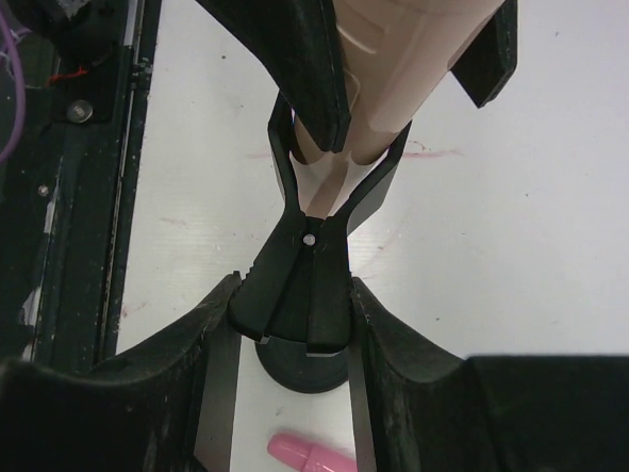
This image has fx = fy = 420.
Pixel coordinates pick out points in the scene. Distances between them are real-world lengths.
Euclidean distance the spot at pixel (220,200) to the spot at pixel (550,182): 36.4 cm
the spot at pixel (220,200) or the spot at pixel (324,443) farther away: the spot at pixel (220,200)
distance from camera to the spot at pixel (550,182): 45.9 cm
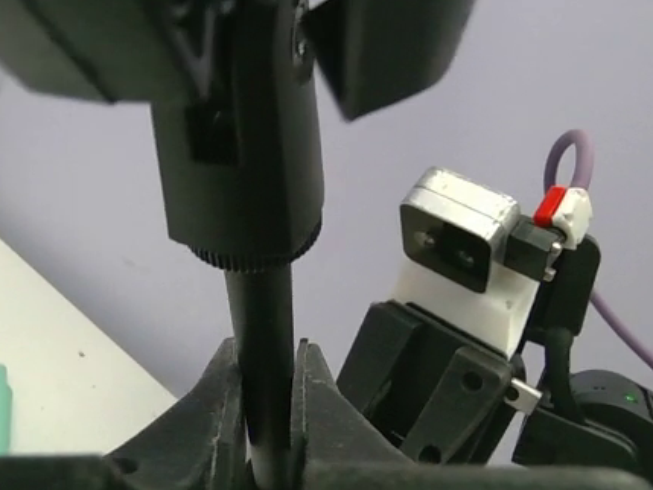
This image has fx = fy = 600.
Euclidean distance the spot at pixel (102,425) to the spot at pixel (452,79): 48.0 cm
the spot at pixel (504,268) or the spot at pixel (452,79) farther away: the spot at pixel (452,79)
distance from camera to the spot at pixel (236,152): 8.2 cm
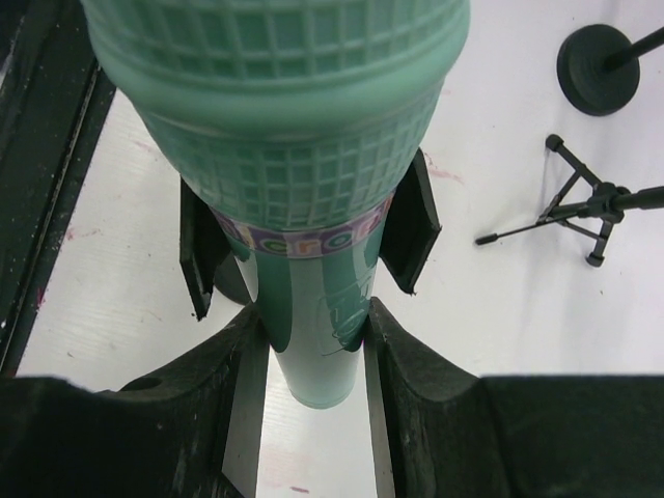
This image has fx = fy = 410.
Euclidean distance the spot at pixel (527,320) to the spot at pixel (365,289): 42.5 cm
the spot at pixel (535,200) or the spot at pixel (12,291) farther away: the spot at pixel (535,200)
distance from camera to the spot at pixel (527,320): 47.0 cm
